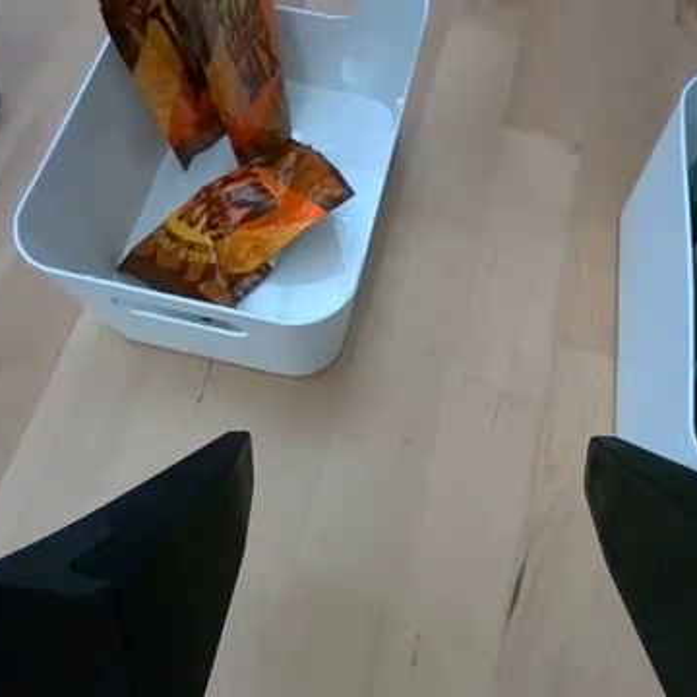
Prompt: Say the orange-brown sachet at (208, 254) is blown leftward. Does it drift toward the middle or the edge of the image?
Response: The edge

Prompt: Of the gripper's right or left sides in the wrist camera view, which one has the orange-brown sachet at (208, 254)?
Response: Left

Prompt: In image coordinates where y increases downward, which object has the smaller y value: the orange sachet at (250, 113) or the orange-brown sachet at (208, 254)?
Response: The orange sachet

